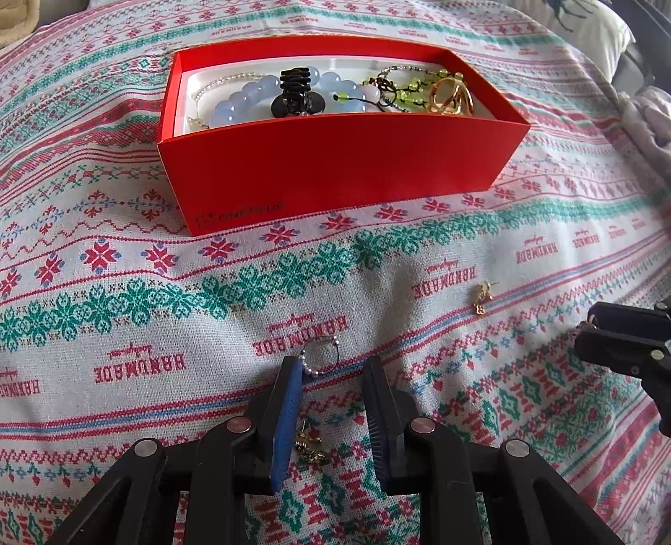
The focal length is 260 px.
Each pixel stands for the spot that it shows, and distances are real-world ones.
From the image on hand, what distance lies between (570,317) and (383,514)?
0.491 feet

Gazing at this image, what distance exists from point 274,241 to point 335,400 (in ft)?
0.242

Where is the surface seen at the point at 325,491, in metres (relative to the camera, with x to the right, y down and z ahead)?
(-0.004, 0.078, 0.095)

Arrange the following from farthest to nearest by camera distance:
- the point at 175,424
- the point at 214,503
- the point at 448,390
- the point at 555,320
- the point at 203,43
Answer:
the point at 203,43 > the point at 555,320 > the point at 448,390 > the point at 175,424 > the point at 214,503

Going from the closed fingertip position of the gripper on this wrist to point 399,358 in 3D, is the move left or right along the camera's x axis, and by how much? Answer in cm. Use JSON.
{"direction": "right", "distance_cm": 2.6}

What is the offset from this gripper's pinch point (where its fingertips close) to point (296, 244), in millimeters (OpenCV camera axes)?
(-17, -51, 5)

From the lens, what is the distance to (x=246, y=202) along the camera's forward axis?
0.129 meters

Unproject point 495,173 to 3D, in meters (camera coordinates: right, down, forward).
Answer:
(0.099, -0.067, 0.165)

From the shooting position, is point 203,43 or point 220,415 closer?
point 220,415

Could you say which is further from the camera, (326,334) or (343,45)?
(343,45)

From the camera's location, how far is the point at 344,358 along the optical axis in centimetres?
12.1

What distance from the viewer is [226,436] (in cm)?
7.0

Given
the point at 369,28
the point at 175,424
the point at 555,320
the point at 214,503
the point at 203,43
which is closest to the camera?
the point at 214,503

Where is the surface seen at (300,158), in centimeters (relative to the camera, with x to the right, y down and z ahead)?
(-1.4, -4.9, 11.6)

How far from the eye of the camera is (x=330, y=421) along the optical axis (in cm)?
10.9

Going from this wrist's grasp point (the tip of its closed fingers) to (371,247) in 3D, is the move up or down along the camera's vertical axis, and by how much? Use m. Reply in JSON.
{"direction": "up", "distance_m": 0.050}

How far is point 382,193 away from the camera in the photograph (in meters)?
0.154

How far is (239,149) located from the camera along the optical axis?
4.03 inches

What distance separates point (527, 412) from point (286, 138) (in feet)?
0.520

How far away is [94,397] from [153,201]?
9.7cm

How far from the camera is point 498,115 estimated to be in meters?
0.148

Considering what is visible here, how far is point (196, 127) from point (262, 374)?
0.110 metres

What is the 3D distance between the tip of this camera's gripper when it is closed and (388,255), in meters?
0.052

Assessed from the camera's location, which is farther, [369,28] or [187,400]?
[369,28]

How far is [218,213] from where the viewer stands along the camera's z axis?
5.06 inches

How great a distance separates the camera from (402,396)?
93 millimetres

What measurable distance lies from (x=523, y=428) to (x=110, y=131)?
0.956 feet
